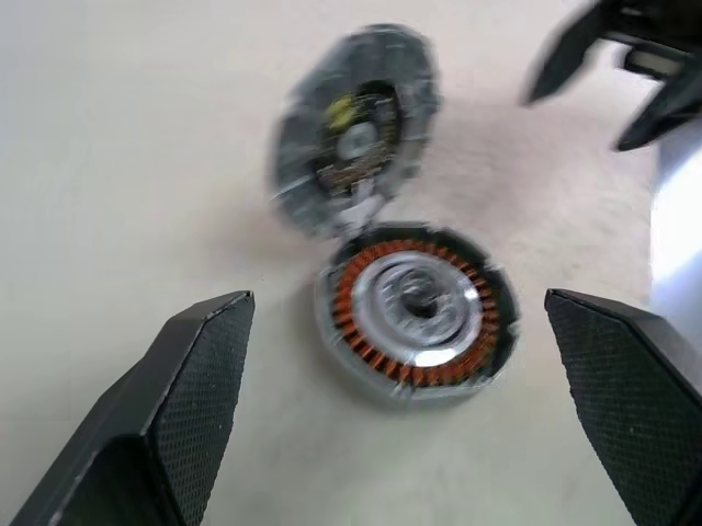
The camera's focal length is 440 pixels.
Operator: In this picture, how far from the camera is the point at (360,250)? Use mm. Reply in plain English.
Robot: About 225mm.
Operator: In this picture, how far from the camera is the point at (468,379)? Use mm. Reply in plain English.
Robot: About 195mm.
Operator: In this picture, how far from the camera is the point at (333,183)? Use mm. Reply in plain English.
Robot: About 192mm.
